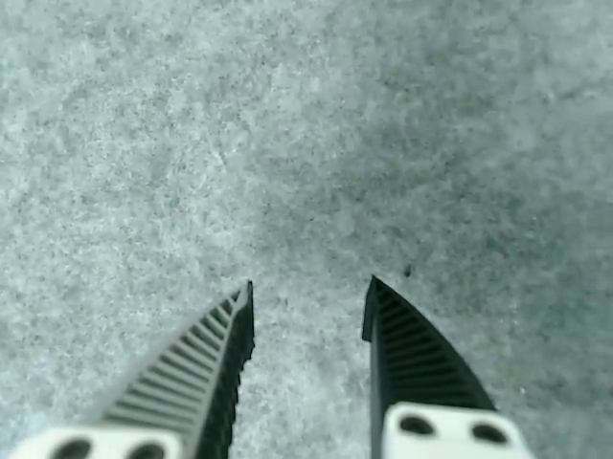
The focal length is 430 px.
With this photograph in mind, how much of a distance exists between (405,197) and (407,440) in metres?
0.08

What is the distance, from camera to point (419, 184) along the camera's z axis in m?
0.14

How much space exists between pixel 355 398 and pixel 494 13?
0.428 feet

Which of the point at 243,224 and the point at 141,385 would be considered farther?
the point at 243,224

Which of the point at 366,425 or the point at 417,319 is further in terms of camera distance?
the point at 366,425

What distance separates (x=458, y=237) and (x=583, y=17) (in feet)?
0.25

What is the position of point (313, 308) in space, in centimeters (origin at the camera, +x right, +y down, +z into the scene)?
(0.3, 2.7, 14.7)

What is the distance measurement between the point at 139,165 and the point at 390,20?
3.84 inches

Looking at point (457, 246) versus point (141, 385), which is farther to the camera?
point (457, 246)

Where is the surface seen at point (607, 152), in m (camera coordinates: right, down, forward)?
(0.091, -0.023, 0.130)

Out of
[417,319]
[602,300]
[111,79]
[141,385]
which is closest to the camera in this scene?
[141,385]

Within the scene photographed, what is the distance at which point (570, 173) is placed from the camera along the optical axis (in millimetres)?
132

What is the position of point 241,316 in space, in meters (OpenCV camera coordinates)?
(-0.016, 0.023, 0.111)

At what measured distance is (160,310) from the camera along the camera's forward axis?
156 mm

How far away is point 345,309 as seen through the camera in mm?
145

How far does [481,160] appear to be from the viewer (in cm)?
13.6

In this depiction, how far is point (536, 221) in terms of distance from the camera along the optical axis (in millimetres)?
134

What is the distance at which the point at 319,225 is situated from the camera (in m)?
0.14

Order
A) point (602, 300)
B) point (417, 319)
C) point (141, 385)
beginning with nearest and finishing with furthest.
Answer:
point (141, 385)
point (417, 319)
point (602, 300)

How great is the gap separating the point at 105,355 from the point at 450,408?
13.1 centimetres

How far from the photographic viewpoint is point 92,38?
154 millimetres

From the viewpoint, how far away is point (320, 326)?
5.78 inches

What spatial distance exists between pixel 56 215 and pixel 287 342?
0.10 metres
